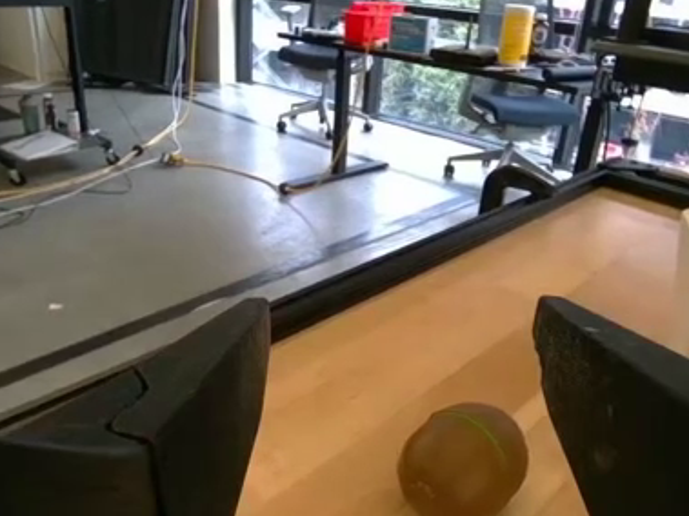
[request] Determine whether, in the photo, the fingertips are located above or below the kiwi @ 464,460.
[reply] Above
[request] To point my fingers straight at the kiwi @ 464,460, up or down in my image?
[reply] Down
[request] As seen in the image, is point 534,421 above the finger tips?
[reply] No
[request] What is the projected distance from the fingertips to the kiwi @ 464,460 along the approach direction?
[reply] 11.3 cm
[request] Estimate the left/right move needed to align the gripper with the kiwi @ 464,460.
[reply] Right 4.0 cm
